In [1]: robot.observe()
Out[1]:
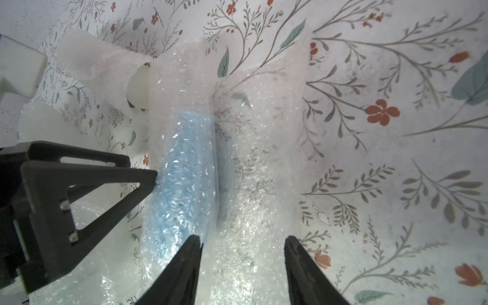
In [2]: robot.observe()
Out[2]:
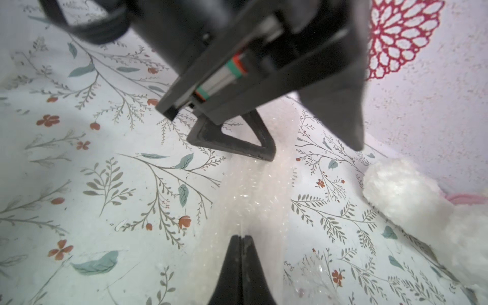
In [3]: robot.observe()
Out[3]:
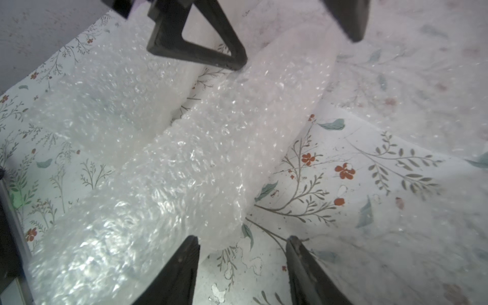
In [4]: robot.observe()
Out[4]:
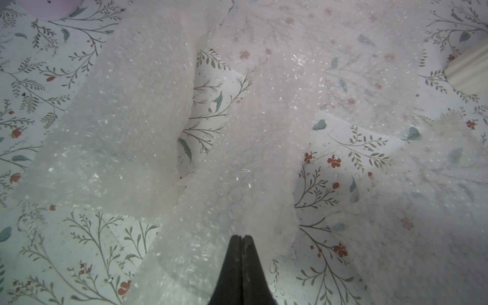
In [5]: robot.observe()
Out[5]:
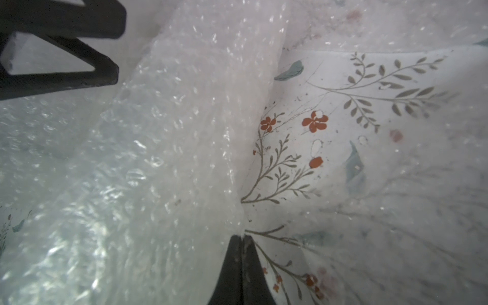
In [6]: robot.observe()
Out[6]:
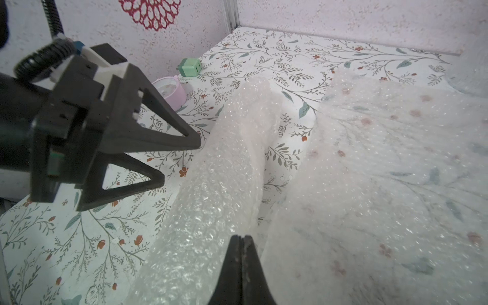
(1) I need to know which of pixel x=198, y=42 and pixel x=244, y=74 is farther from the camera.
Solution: pixel x=198, y=42
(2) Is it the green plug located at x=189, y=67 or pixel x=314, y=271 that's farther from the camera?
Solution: green plug located at x=189, y=67
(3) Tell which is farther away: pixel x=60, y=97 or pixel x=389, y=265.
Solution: pixel x=389, y=265
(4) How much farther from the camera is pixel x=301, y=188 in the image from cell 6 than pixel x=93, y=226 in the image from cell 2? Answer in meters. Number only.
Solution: 0.094
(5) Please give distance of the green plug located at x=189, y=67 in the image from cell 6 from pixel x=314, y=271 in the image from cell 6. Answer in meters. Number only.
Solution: 0.447
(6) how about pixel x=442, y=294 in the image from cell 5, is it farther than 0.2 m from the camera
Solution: no
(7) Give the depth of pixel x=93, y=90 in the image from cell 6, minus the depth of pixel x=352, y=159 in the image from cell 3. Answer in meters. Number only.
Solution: -0.062
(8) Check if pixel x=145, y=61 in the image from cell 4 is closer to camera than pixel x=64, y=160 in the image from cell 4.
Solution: no
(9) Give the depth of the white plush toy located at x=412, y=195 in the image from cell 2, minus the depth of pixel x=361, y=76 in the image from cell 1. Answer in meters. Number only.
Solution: 0.080
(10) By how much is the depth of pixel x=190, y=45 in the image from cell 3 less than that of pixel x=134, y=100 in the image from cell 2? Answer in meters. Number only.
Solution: 0.102
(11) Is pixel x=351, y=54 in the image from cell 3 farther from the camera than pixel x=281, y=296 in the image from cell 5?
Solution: yes
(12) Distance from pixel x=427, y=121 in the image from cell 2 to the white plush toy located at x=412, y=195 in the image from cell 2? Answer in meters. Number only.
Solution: 0.272
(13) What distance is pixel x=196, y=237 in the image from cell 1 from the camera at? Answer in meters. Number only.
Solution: 0.091
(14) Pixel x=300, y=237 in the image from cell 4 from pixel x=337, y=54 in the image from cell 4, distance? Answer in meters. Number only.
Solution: 0.267
